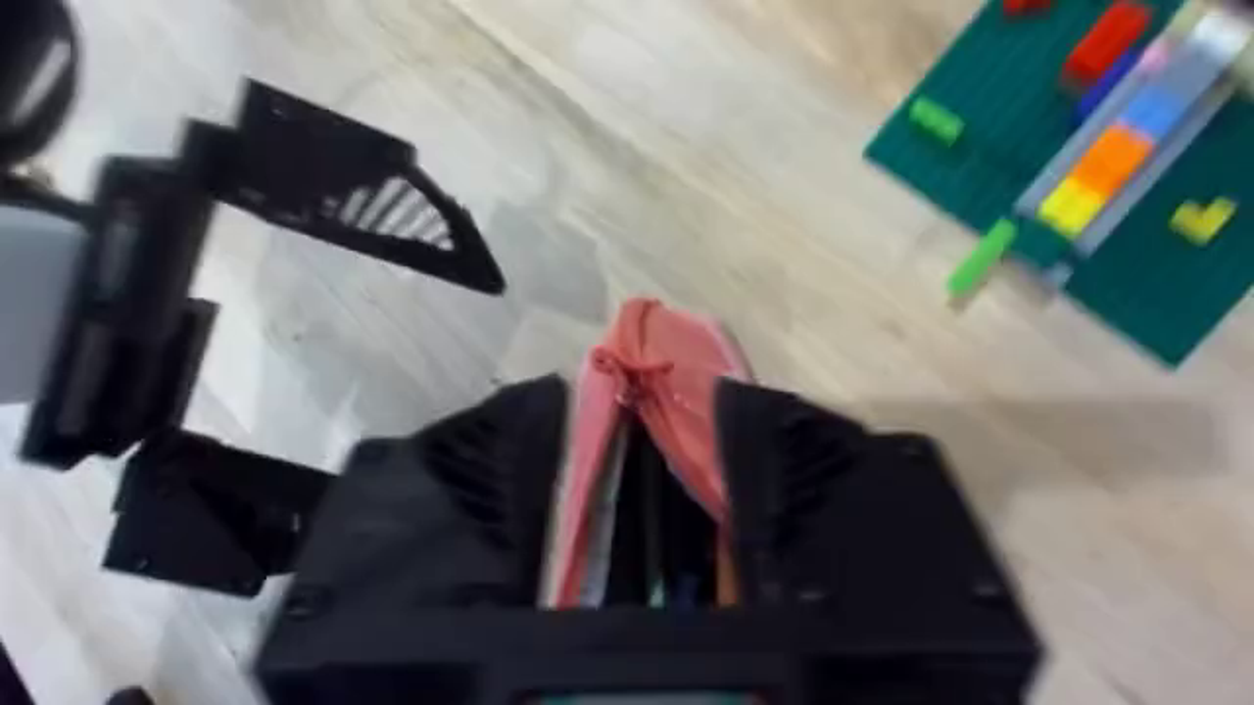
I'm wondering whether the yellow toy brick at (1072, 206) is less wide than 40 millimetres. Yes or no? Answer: Yes
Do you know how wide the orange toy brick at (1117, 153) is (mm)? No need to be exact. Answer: 17 millimetres
